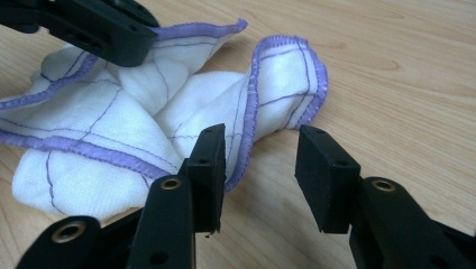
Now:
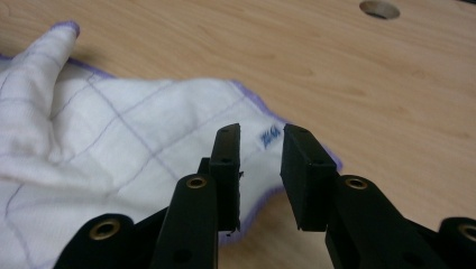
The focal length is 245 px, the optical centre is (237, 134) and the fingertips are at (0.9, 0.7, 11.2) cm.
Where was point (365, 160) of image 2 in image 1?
out of view
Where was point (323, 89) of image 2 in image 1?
[418, 88]
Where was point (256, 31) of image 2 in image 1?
[318, 15]
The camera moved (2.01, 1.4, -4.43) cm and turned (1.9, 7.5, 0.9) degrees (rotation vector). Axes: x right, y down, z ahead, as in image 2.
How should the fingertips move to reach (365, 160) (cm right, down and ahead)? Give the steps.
Match in image 1: out of view, so can't triangulate
Depth ≈ 17.8 cm
Right of the camera = (x − centre x) × depth ÷ focal length = (365 − 237) × 17.8 ÷ 245 = 9.3 cm
Down from the camera = (y − centre y) × depth ÷ focal length = (160 − 134) × 17.8 ÷ 245 = 1.9 cm
From the fingertips = (right, down, depth) − fingertips = (9.3, 1.9, 17.8) − (0.9, 0.7, 11.2) = (8.4, 1.2, 6.6) cm
Would the fingertips close on that exact spot? no
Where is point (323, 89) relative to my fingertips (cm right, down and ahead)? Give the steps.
Match in image 1: (418, 88)
Lens distortion: small
Corrected for the turn = (418, 88) rotated by (-1.9, -7.5, -0.9) degrees = (371, 97)
Disparity in x = 371 − 323 = 48 px
Pixels from centre = 371 − 237 = 134 px
Depth = (focal length × move right − pixels from centre × move ahead) ÷ disparity = (245 × 2.01 − 134 × (-4.43)) ÷ 48 = (492.45 − (-593.62)) ÷ 48 = 1086.07 ÷ 48 = 22.6 cm
Right of the camera = (x − centre x) × depth ÷ focal length = (323 − 237) × 22.6 ÷ 245 = 7.9 cm
Down from the camera = (y − centre y) × depth ÷ focal length = (89 − 134) × 22.6 ÷ 245 = -4.2 cm
From the fingertips = (right, down, depth) − fingertips = (7.9, -4.2, 22.6) − (0.9, 0.7, 11.2) = (7.0, -4.9, 11.4) cm
Would the fingertips close on that exact spot? no
